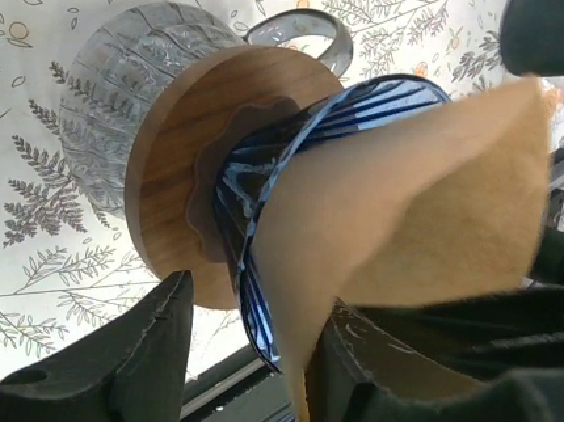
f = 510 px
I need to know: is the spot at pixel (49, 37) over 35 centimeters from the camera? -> no
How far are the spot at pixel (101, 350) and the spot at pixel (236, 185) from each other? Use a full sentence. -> Between the spot at pixel (101, 350) and the spot at pixel (236, 185), the distance is 8.8 centimeters.
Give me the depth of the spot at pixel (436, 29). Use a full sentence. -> Along the camera's viewing axis, the spot at pixel (436, 29) is 39.6 centimeters out.
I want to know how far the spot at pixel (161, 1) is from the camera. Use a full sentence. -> The camera is separated from the spot at pixel (161, 1) by 25.0 centimeters.
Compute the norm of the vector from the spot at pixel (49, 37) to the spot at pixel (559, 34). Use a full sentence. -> Between the spot at pixel (49, 37) and the spot at pixel (559, 34), the distance is 39.2 centimeters.
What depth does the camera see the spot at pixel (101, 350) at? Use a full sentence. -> From the viewpoint of this photo, the spot at pixel (101, 350) is 8.4 centimeters away.
